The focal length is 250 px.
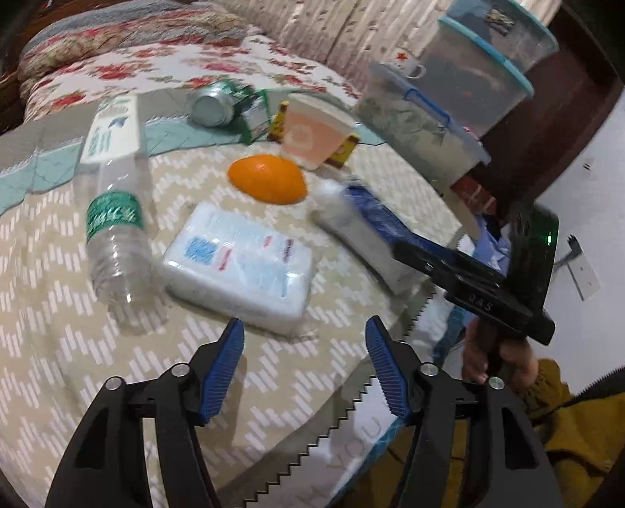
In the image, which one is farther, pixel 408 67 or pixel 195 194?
pixel 408 67

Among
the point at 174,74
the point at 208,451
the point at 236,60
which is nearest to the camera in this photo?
the point at 208,451

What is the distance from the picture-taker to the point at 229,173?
229 millimetres

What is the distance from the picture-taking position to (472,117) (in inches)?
21.69

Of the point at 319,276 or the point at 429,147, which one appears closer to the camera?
the point at 319,276

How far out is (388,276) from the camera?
0.234 metres

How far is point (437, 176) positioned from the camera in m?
0.664

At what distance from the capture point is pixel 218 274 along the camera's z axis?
5.27 inches

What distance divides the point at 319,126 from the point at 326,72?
1177 millimetres

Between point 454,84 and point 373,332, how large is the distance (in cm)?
80.7

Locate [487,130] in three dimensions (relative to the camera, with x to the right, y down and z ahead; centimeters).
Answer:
(55.2, -39.5, 55.0)

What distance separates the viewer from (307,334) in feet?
0.573

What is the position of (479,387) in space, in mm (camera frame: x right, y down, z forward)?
(62, 48, 65)

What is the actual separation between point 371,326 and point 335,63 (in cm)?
157.4

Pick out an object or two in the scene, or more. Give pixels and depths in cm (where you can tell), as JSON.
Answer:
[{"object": "green wrapper", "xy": [257, 112], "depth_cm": 28.4}, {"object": "orange", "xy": [267, 178], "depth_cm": 22.9}, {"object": "bench", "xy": [54, 354]}, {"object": "yellow box", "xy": [344, 149]}, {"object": "tissue pack", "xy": [239, 267], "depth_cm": 14.3}]

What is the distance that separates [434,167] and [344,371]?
0.693m

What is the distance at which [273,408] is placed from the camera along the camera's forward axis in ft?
0.433

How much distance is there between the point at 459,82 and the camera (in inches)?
19.84
